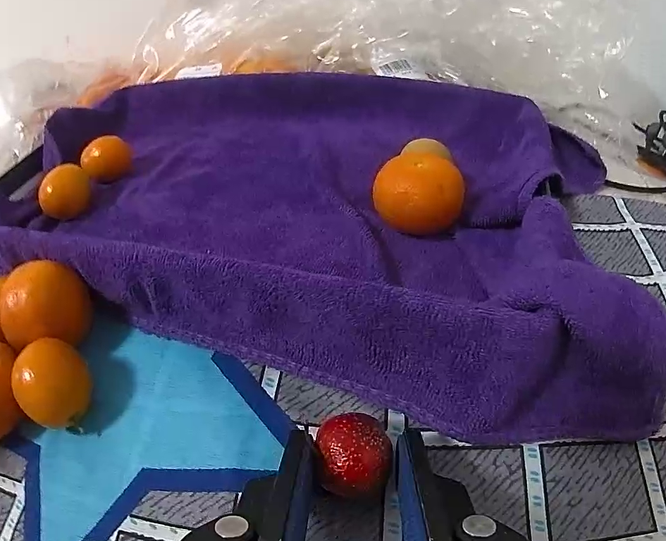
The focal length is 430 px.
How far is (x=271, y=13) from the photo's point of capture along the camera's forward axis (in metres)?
0.35

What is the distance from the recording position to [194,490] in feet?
0.37

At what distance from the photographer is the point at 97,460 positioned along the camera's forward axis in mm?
120

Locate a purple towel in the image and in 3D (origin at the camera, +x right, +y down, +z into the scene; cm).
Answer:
(274, 249), at (-2.5, -0.9, 18.5)

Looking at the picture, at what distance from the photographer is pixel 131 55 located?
0.44 metres

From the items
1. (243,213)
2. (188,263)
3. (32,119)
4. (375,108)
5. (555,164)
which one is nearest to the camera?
(188,263)

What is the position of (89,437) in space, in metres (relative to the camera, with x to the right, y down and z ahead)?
(-0.086, 0.055, 0.127)

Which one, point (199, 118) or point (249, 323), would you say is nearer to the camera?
point (249, 323)

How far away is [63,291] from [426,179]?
149 millimetres

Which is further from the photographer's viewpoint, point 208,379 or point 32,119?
point 32,119

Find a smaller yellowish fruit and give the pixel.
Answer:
[427,146]

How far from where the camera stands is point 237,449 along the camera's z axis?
122 mm

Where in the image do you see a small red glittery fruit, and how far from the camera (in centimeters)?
(352, 454), 10.4 centimeters

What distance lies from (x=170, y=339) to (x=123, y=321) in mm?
25

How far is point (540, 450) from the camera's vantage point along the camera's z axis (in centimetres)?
11.2

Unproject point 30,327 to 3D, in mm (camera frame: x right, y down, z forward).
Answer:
(-112, 16, 132)

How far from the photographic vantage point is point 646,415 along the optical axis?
0.356ft

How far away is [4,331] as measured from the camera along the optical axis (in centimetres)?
13.6

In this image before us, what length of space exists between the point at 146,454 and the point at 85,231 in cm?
14.5

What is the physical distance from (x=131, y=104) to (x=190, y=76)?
2.27 inches
